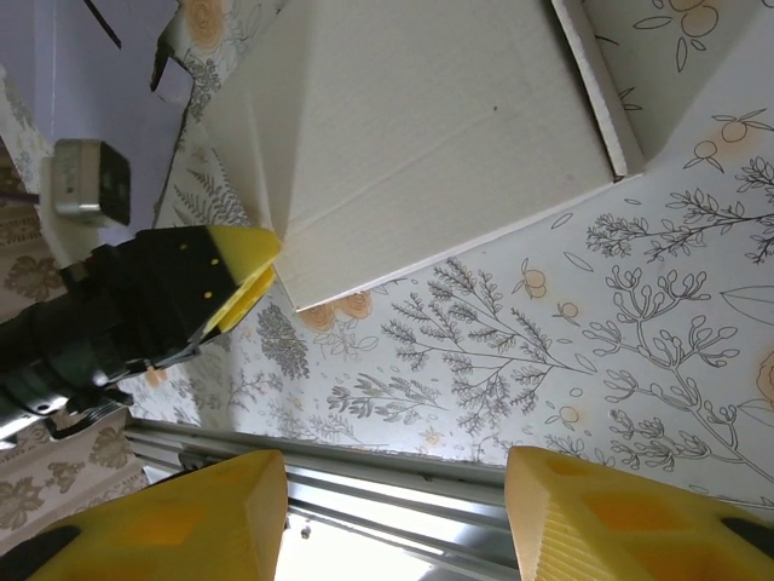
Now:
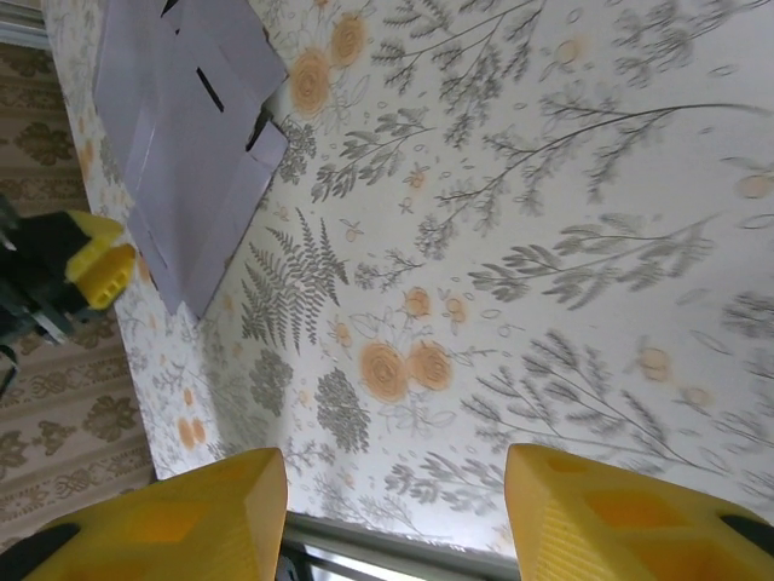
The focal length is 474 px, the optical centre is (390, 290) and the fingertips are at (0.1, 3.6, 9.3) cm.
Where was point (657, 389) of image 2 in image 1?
[539, 305]
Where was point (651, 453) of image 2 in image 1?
[537, 360]
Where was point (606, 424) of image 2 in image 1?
[501, 339]
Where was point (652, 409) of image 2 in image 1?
[536, 324]
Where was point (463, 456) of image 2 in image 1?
[389, 375]
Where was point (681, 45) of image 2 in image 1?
out of view
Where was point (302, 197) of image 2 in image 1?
[216, 138]
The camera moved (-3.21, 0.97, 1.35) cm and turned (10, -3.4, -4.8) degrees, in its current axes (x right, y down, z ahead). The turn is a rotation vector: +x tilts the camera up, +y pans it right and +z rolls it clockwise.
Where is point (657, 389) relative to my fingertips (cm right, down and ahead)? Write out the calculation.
Same point in image 1: (539, 305)
Lens distortion: small
Without the rotation = (539, 305) rotated by (-10, 3.4, 4.8) degrees = (569, 405)
Disparity in x = 569 − 657 = -88 px
Pixels from centre = 569 − 390 = 179 px
Depth = (focal length × move right − pixels from centre × move ahead) ÷ disparity = (474 × (-3.21) − 179 × 1.35) ÷ (-88) = (-1521.54 − 241.65) ÷ (-88) = -1763.19 ÷ (-88) = 20.0 cm
Right of the camera = (x − centre x) × depth ÷ focal length = (657 − 390) × 20.0 ÷ 474 = 11.3 cm
Down from the camera = (y − centre y) × depth ÷ focal length = (389 − 290) × 20.0 ÷ 474 = 4.2 cm
Offset = (right, down, depth) − fingertips = (11.3, 4.2, 20.0) − (0.1, 3.6, 9.3) = (11.2, 0.6, 10.7) cm
Between the fingers? no
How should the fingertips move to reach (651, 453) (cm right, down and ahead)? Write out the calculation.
Same point in image 1: (537, 360)
Lens distortion: small
Without the rotation = (537, 360) rotated by (-10, 3.4, 4.8) degrees = (566, 464)
Disparity in x = 566 − 651 = -85 px
Pixels from centre = 566 − 390 = 176 px
Depth = (focal length × move right − pixels from centre × move ahead) ÷ disparity = (474 × (-3.21) − 176 × 1.35) ÷ (-85) = (-1521.54 − 237.6) ÷ (-85) = -1759.14 ÷ (-85) = 20.7 cm
Right of the camera = (x − centre x) × depth ÷ focal length = (651 − 390) × 20.7 ÷ 474 = 11.4 cm
Down from the camera = (y − centre y) × depth ÷ focal length = (453 − 290) × 20.7 ÷ 474 = 7.1 cm
Offset = (right, down, depth) − fingertips = (11.4, 7.1, 20.7) − (0.1, 3.6, 9.3) = (11.3, 3.5, 11.4) cm
Between the fingers? no
